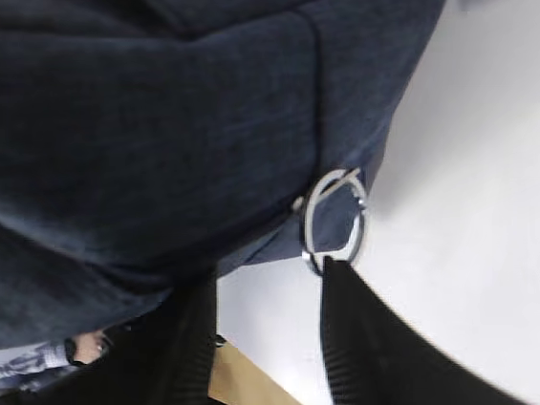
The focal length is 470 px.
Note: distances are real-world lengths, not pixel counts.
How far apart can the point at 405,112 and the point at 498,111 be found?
0.119 ft

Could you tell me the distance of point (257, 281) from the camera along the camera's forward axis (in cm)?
30.4

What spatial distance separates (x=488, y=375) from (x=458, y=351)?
0.58 inches

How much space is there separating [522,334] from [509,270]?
0.027 metres

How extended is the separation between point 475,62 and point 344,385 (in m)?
0.125

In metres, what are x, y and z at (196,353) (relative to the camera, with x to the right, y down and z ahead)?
(-0.015, 0.030, 0.095)

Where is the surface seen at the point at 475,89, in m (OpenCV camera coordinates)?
(0.074, -0.041, 0.168)

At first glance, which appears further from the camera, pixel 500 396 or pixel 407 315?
pixel 407 315

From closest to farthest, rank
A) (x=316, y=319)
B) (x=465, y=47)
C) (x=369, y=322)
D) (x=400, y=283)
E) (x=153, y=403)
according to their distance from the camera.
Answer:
(x=153, y=403)
(x=369, y=322)
(x=465, y=47)
(x=400, y=283)
(x=316, y=319)

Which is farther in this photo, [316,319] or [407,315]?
[316,319]

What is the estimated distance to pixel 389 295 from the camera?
0.751 ft

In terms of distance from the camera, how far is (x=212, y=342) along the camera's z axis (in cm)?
11.3

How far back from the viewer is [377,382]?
0.070 m

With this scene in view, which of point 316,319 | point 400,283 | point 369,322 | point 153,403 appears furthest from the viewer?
point 316,319

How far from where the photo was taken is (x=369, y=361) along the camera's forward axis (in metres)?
0.075

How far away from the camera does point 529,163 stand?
6.43 inches

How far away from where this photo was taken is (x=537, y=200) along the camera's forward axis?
0.165 metres

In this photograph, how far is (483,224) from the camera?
7.20 inches

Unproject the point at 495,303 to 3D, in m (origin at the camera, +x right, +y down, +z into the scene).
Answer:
(0.090, 0.040, 0.190)

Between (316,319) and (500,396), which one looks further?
(316,319)

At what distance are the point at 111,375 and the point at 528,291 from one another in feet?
0.531

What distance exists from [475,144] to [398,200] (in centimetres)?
4.3

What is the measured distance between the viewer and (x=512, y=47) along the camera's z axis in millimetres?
155
